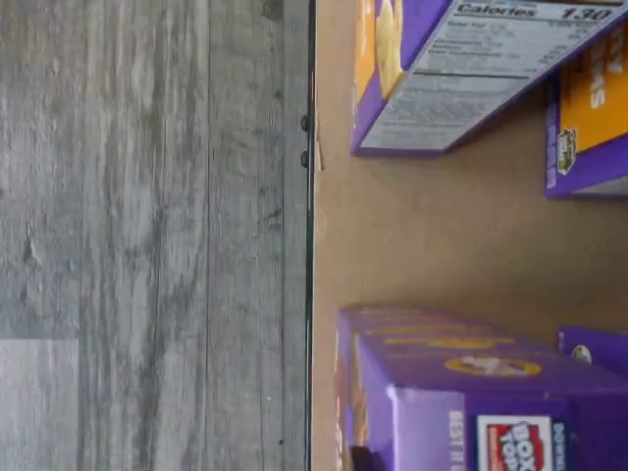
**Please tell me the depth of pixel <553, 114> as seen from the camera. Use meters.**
approx. 0.303 m

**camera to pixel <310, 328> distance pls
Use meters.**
approx. 0.310 m

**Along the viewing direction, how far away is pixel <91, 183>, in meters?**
approx. 0.366 m

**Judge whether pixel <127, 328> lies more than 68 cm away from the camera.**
no

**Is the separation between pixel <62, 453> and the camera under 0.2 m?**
no

